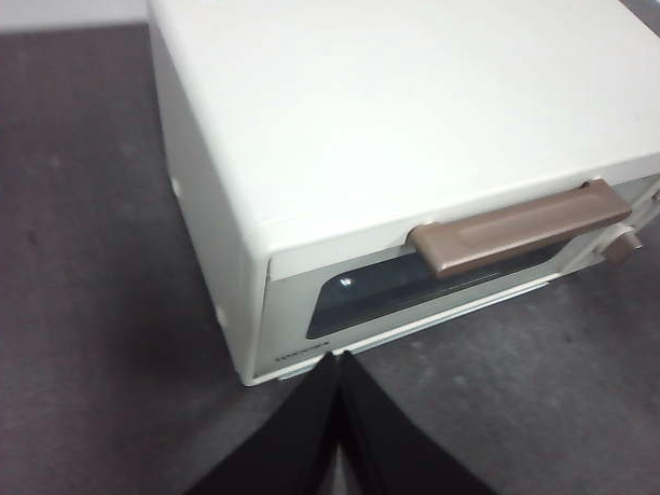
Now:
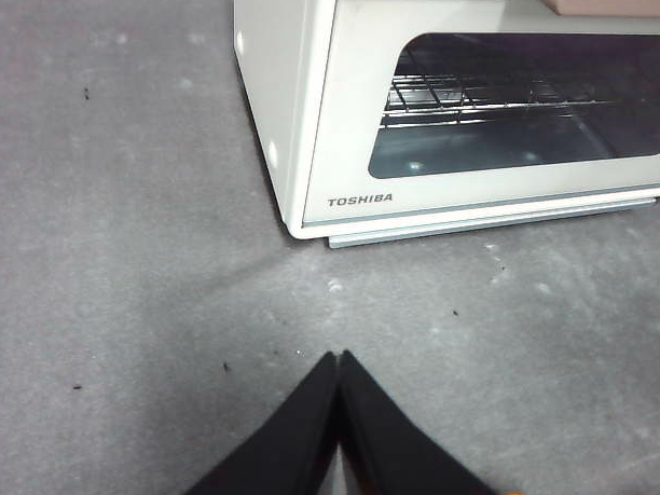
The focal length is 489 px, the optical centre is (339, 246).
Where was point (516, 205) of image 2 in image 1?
[433, 316]
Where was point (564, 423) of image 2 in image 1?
out of view
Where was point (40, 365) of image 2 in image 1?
out of view
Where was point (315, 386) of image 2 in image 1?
on the gripper
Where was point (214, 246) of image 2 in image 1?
[177, 392]
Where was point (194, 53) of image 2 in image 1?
[129, 169]
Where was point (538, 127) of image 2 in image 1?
hidden
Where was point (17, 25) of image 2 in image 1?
out of view
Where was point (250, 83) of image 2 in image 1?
[191, 229]
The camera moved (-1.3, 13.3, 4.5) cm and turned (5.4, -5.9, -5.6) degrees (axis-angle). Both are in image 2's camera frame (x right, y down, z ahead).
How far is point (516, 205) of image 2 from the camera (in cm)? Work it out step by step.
In image 1: (433, 316)
Lens distortion: small
Without the rotation = (433, 316) rotated by (-5.4, 5.9, 5.6) degrees = (479, 378)
Parallax in y = 378 - 205 = 173 px
Pixels from centre = 378 - 246 = 132 px
Depth = (focal length × move down - pixels from centre × move ahead) / parallax = (489 × 13.3 - 132 × 4.5) / 173 = (6503.7 - 594) / 173 = 5909.7 / 173 = 34.2 cm
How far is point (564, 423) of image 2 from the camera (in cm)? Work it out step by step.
In image 1: out of view, so can't triangulate
Depth ≈ 28.1 cm
